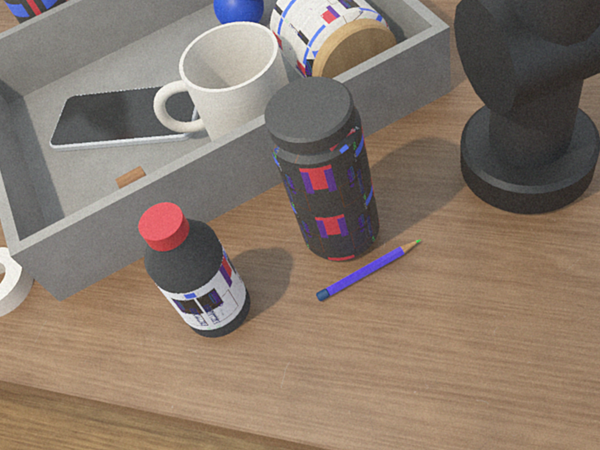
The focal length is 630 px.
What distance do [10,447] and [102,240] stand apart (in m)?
1.18

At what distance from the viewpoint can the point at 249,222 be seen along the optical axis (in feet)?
1.82

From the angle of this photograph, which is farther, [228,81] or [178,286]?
[228,81]

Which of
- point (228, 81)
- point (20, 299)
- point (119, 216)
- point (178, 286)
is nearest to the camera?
point (178, 286)

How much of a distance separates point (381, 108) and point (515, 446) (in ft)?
0.98

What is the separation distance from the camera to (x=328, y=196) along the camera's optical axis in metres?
0.44

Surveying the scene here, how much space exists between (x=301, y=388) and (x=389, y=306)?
3.56 inches

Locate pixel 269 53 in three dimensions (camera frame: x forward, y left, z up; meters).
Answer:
(0.585, 0.028, 0.158)

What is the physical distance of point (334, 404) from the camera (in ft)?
1.47

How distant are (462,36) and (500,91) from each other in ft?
0.17

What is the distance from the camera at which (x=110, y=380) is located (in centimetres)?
49.5

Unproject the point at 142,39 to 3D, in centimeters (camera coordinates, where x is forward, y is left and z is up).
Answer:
(73.4, 18.2, 21.4)

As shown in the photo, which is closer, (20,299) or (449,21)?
(20,299)

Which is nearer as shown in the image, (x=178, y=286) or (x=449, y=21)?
(x=178, y=286)

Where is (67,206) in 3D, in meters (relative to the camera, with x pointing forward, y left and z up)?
(0.607, 0.221, 0.017)

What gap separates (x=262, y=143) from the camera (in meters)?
0.53

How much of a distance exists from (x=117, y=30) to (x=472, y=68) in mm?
440

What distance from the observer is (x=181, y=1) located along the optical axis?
72.7cm

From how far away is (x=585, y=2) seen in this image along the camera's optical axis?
34.5 cm

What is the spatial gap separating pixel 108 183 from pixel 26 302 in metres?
0.13

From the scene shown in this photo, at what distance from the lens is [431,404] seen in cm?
43.4

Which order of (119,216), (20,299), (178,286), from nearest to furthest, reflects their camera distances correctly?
(178,286), (119,216), (20,299)

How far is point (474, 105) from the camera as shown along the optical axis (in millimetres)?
578
